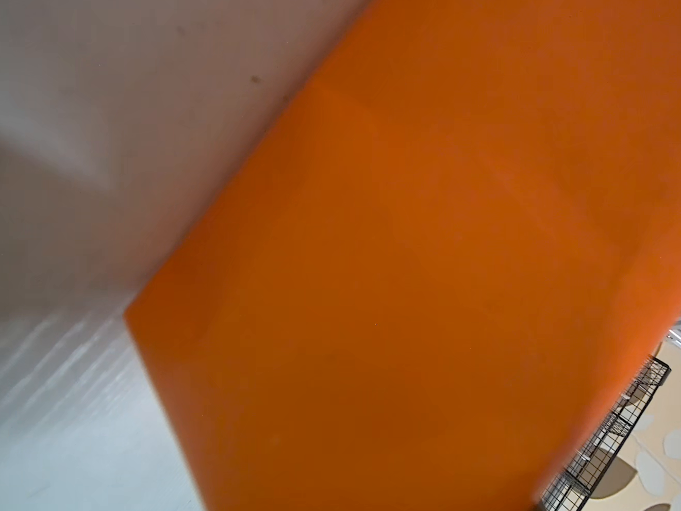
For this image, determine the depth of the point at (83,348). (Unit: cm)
Roughly 7.8 centimetres

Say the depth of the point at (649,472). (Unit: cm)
Roughly 59.7 centimetres

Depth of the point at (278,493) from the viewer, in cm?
Roughly 6.6 centimetres

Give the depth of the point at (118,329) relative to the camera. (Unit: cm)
Roughly 8.2 centimetres

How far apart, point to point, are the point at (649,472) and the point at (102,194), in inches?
Roughly 37.3 inches

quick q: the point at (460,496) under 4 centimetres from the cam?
Nope

